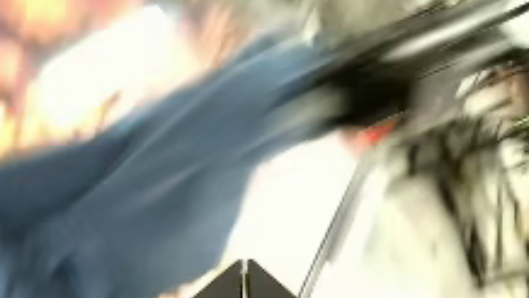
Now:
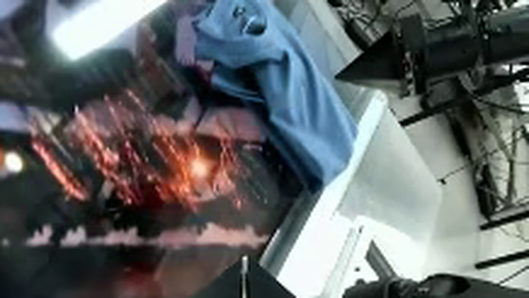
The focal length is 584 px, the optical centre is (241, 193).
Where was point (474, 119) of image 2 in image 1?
[460, 179]
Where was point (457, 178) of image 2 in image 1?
[446, 238]
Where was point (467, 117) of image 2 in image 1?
[452, 177]
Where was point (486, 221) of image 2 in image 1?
[477, 282]
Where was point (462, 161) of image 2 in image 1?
[450, 221]
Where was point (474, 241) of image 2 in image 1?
out of view
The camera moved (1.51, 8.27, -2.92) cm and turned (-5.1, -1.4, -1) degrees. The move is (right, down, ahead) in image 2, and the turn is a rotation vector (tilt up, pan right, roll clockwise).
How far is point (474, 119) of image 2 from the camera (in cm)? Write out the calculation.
Same point in image 1: (460, 179)
Lens distortion: small
With the camera's turn undone = (460, 179) rotated by (5.1, 1.4, 1) degrees = (478, 130)
Disparity in y = 130 - 119 = 11 px
Pixels from centre = 130 - 193 = -63 px
Depth = (focal length * move down - pixels from centre * move ahead) / disparity = (584 * 8.27 - (-63) * (-2.92)) / 11 = (4829.68 - 183.96) / 11 = 4645.72 / 11 = 422.3 cm
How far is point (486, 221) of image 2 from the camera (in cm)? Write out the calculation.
Same point in image 1: (477, 282)
Lens distortion: small
With the camera's turn undone = (477, 282) rotated by (5.1, 1.4, 1) degrees = (490, 234)
Disparity in y = 234 - 221 = 13 px
Pixels from centre = 234 - 193 = 41 px
Depth = (focal length * move down - pixels from centre * move ahead) / disparity = (584 * 8.27 - 41 * (-2.92)) / 13 = (4829.68 - (-119.72)) / 13 = 4949.4 / 13 = 380.7 cm
